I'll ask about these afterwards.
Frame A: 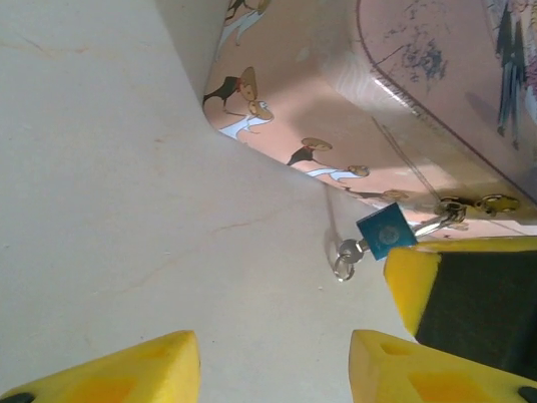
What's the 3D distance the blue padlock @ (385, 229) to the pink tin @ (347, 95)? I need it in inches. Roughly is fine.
Just about 4 inches.
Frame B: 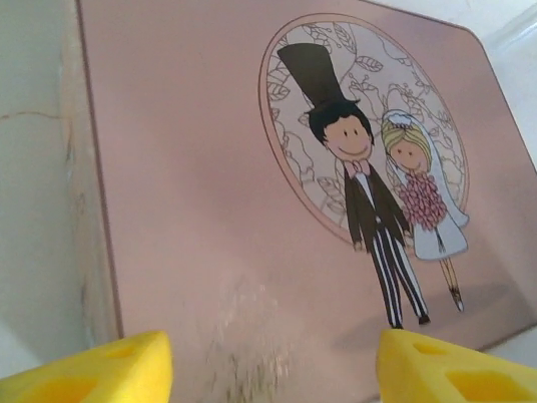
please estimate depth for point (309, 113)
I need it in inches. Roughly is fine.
Its depth is about 6 inches.
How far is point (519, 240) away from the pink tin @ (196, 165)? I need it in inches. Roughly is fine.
Around 7 inches, point to point.
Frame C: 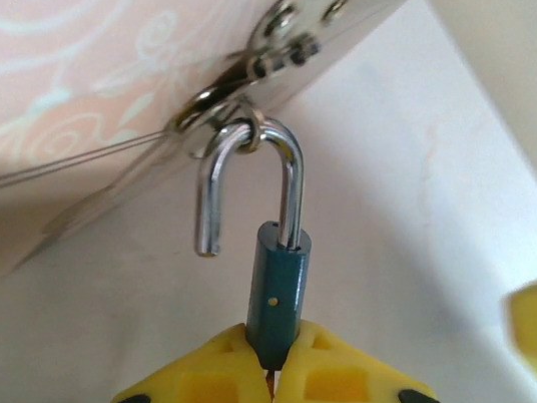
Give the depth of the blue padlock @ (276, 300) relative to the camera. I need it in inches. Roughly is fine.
3 inches, roughly.
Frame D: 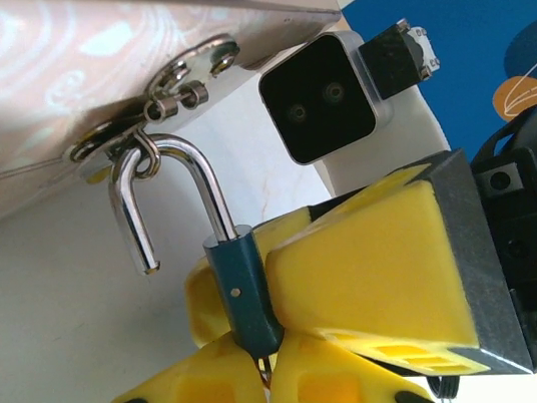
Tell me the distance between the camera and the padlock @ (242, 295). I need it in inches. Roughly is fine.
It's roughly 3 inches from the lens.
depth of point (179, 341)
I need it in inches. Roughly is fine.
Around 6 inches.
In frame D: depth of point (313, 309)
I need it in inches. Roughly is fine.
Looks like 3 inches.
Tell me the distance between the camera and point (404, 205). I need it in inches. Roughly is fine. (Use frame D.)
Roughly 3 inches from the viewpoint.
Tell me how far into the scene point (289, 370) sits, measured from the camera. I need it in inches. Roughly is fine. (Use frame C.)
Roughly 3 inches.
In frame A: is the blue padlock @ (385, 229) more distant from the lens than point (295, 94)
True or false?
True.
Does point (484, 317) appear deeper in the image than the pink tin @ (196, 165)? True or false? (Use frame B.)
True.
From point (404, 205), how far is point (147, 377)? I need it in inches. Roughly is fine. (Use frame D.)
That's roughly 4 inches.
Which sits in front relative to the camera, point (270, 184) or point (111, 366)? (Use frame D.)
It looks like point (111, 366) is nearer.
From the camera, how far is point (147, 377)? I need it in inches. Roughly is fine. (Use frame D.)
I'd estimate 5 inches.
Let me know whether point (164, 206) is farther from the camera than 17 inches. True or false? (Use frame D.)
False.
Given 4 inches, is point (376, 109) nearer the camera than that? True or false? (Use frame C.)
False.
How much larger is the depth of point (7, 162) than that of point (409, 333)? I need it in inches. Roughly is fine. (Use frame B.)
About 3 inches further away.
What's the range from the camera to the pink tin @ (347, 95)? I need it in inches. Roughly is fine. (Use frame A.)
I'd say 5 inches.
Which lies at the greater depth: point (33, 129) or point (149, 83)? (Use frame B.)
Point (33, 129), by depth.
